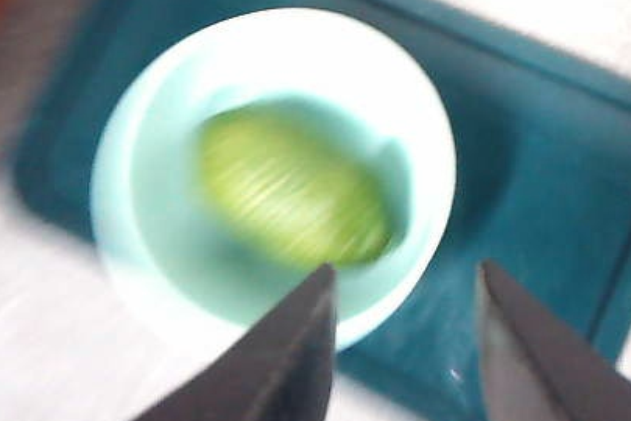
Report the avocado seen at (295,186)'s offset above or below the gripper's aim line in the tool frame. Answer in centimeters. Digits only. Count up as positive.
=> -3.8
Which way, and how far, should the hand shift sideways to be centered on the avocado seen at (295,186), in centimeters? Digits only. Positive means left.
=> 3.8
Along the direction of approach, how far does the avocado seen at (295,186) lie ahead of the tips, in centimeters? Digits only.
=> 11.4
